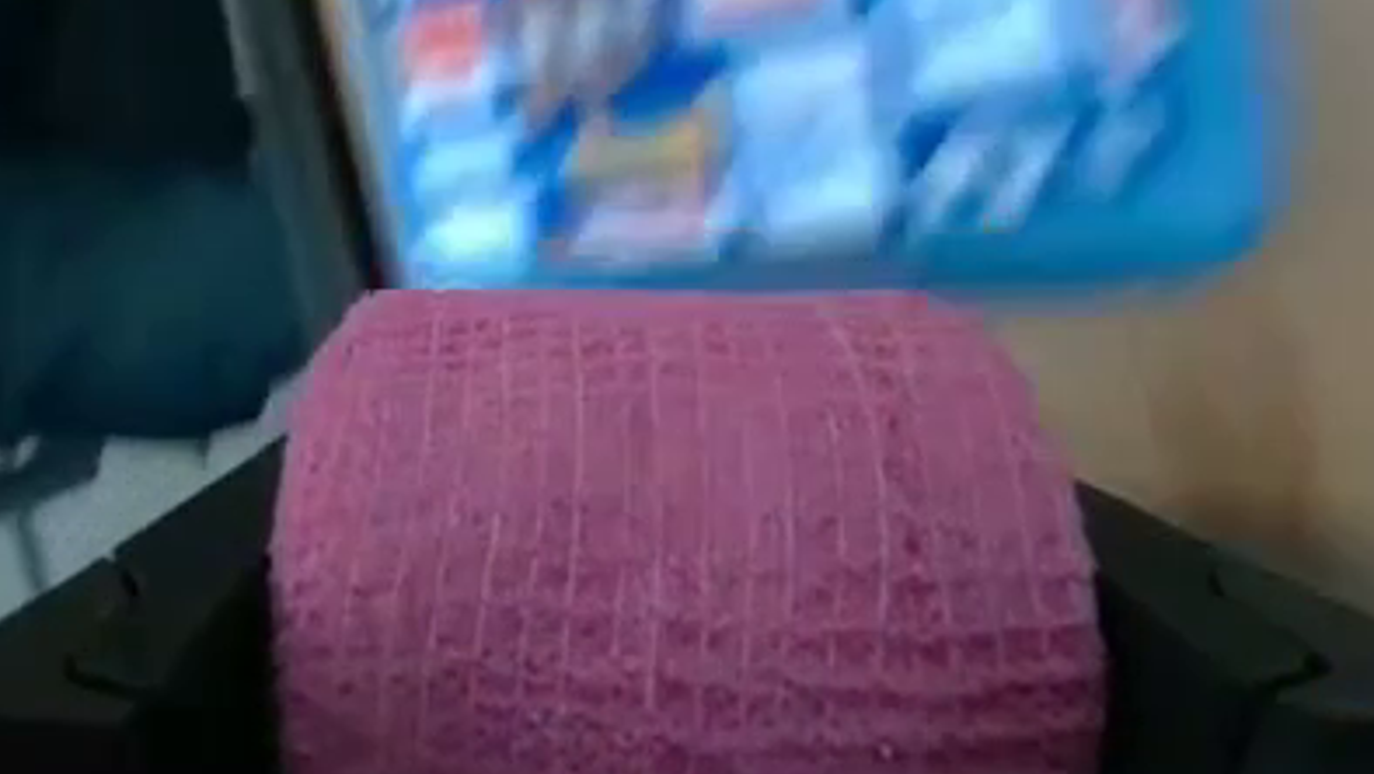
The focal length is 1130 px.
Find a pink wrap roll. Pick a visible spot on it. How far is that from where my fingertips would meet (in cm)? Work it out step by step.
Where the fingertips would meet: pixel (642, 461), depth ≈ 10.9 cm
Pink wrap roll: pixel (685, 563), depth ≈ 6.9 cm
Forward = object depth − fingertip depth = 6.9 − 10.9 = -4.0 cm
Right of the fingertips ≈ -0.1 cm
Down from the fingertips ≈ 0.0 cm
Distance = √(forward² + right² + down²) = √((-4.0)² + (-0.1)² + 0.0²) = 4.0 cm
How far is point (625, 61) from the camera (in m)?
0.19
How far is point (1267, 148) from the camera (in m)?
0.15
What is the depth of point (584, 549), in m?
0.07
